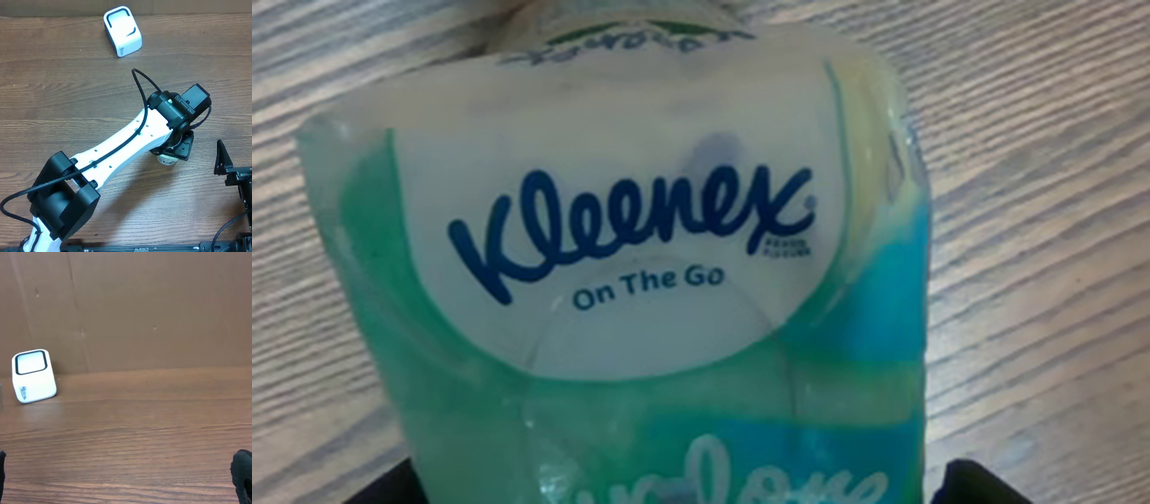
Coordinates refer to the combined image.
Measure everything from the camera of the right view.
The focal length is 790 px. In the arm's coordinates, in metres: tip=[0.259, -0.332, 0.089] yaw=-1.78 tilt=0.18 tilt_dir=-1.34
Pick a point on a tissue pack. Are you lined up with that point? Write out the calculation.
Tissue pack: at (656, 337)
Where the gripper would land: (689, 496)
Gap right in the picture ≈ -0.005 m
Gap up in the picture ≈ 0.033 m
Picture right, in the arm's axes = (cos(yaw), sin(yaw)) = (cos(-1.78), sin(-1.78)) = (-0.208, -0.978)
Picture up, in the arm's axes = (-sin(yaw), cos(yaw)) = (0.978, -0.208)
Move = gap right * picture right + gap up * picture up = -0.005 * (-0.208, -0.978) + 0.033 * (0.978, -0.208) = (0.033, -0.002) m
New position = tip + move = (0.259, -0.332) + (0.033, -0.002) = (0.292, -0.334) m
Length of the move = sqrt(0.033^2 + (-0.002)^2) = 0.033 m
Lined up (within 0.02 m)? 0.033 >= 0.02, so no
